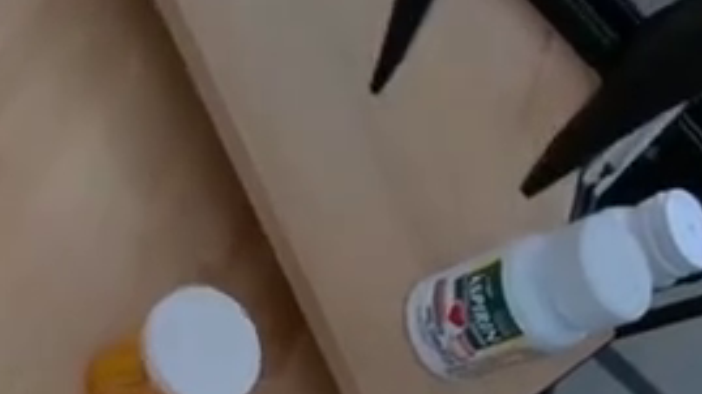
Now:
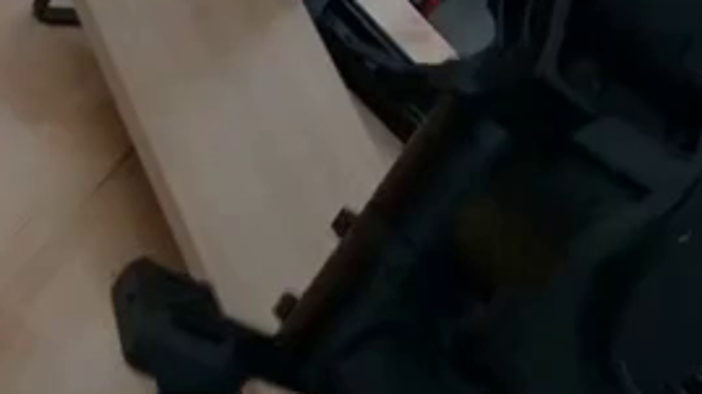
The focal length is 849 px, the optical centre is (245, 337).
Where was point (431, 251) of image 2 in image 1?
moved
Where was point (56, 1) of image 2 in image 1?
out of view
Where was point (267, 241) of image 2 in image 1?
[281, 28]
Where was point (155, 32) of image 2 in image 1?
out of view
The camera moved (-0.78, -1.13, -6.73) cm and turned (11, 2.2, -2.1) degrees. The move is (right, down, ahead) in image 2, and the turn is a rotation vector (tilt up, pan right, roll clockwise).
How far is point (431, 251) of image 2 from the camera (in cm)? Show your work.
Match in image 1: it moved, so can't triangulate
Estimated depth ≈ 27.3 cm
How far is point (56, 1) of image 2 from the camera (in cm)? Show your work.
Match in image 1: out of view, so can't triangulate
Estimated depth ≈ 51.7 cm
